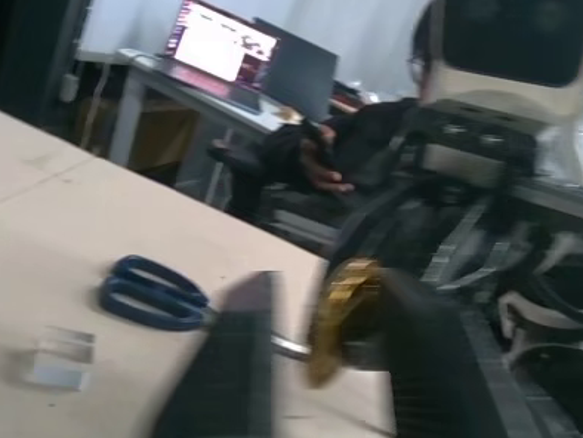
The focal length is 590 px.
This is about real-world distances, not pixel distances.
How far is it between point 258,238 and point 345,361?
0.52m

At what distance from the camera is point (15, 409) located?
0.27 m

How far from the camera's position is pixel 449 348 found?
2.92 inches

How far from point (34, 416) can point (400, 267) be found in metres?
0.22

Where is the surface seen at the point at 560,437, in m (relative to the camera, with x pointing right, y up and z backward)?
(0.030, -0.025, -0.065)

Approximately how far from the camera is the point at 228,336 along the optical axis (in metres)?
0.08

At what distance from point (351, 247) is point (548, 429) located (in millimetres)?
74

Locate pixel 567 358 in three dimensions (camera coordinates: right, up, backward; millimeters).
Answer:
(174, -89, -365)

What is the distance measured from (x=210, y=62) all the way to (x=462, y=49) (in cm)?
148.4

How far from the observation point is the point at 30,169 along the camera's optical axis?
539 mm

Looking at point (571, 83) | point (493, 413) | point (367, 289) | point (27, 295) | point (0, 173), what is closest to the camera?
point (493, 413)

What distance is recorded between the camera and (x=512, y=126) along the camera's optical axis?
6.22 inches

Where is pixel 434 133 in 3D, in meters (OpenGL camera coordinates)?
(0.038, 0.022, -0.157)

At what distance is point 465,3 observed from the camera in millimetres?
153

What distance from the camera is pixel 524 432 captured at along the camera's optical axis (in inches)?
2.51

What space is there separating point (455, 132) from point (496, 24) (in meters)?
0.03

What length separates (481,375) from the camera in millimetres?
70

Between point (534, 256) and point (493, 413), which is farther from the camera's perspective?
point (534, 256)

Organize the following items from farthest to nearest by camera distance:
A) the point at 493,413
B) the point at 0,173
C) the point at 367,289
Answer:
1. the point at 0,173
2. the point at 367,289
3. the point at 493,413

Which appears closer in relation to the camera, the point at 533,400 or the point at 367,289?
the point at 533,400

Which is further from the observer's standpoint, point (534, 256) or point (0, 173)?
point (0, 173)

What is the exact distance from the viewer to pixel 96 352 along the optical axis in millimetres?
337
